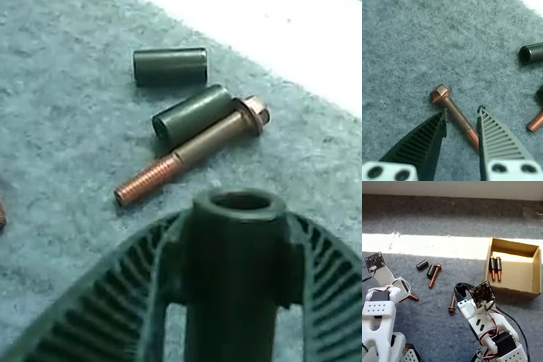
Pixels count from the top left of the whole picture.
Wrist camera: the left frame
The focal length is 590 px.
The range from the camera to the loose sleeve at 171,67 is 11in.
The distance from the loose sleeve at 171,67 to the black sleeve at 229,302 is 7in.
